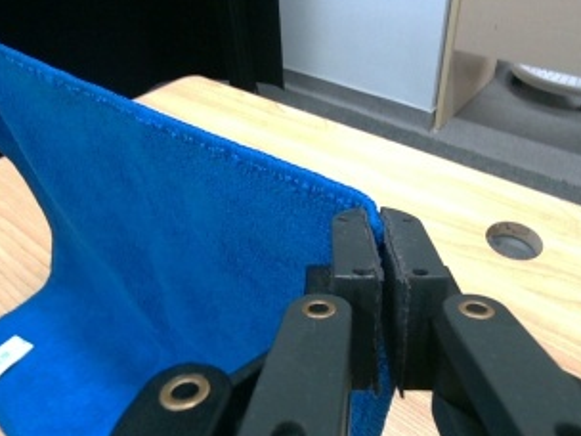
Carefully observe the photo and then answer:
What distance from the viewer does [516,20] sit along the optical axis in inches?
48.30

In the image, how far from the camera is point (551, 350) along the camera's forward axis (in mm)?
278

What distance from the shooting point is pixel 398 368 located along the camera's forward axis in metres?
0.075

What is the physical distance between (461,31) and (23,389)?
4.952 feet

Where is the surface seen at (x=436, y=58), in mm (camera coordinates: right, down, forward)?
(522, -570, 1426)

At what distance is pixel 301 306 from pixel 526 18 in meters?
1.492

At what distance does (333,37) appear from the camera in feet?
5.501

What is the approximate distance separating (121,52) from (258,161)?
1.551m

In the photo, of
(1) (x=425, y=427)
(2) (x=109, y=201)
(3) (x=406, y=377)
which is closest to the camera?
(3) (x=406, y=377)

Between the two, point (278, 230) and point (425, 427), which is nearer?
point (278, 230)

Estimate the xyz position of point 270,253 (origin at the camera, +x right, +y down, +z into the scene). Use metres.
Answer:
(-0.006, 0.011, 0.132)

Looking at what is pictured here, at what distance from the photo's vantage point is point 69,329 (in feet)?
1.094

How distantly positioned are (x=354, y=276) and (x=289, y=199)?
0.130 feet

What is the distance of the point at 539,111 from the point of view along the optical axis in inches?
63.63

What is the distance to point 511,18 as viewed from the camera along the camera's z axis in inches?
48.66

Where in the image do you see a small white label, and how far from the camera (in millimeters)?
[0, 360], 322 millimeters

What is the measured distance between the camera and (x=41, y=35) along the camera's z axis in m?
1.269
